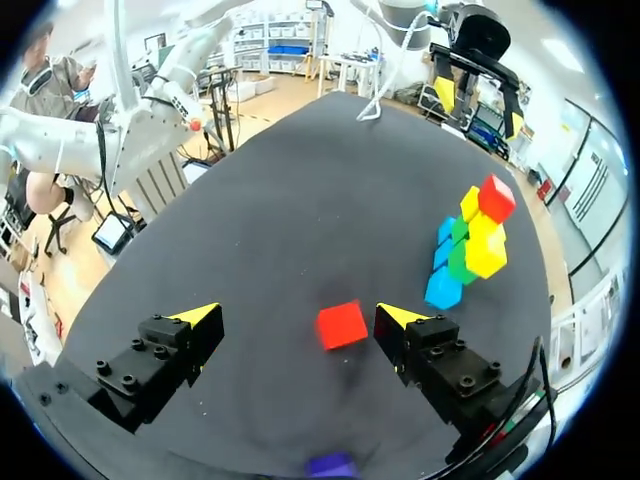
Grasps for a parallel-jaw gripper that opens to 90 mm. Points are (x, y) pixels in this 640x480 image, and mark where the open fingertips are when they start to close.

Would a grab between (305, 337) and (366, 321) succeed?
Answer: Yes

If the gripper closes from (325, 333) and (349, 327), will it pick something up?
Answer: No

